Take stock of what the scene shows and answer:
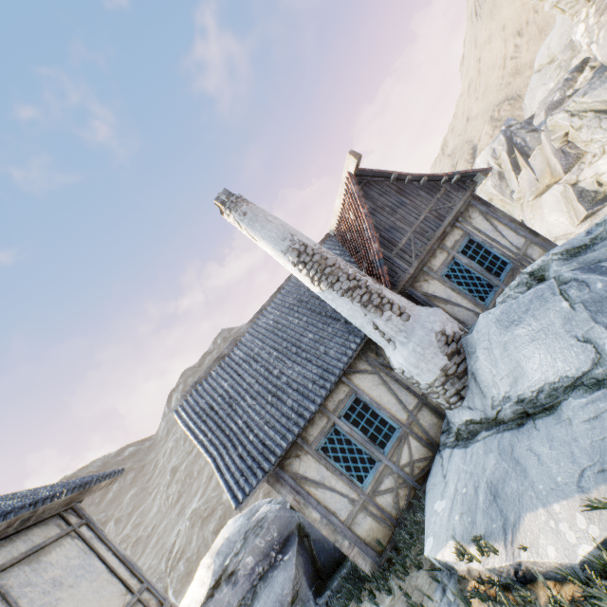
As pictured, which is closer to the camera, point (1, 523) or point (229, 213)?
point (1, 523)

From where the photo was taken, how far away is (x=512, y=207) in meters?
30.3

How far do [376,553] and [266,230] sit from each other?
7.31m

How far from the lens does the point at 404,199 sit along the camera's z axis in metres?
8.20

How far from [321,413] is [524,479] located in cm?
389

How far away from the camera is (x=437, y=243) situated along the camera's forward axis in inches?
313

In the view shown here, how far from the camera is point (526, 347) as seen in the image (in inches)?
190

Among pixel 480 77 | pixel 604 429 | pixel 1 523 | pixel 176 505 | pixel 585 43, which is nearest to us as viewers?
pixel 604 429

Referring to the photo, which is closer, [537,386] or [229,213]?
[537,386]

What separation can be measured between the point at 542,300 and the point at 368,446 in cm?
450

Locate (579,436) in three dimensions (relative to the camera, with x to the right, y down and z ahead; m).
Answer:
(3.46, 1.68, 3.82)

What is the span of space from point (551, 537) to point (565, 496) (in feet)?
1.59

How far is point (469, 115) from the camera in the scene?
59344mm

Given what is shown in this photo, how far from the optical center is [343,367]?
22.9 feet

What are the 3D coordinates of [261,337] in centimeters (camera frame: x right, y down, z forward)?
(-126, 101, 907)

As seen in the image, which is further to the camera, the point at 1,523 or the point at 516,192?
the point at 516,192

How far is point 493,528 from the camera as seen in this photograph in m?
4.12

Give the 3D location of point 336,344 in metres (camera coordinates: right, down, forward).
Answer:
(0.81, 1.02, 7.48)

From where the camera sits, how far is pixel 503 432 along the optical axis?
504 centimetres

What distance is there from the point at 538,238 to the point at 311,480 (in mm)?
8514

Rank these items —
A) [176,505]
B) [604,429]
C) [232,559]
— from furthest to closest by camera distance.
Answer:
[176,505] → [232,559] → [604,429]

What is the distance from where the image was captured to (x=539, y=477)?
3996 mm

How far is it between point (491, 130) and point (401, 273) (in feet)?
164
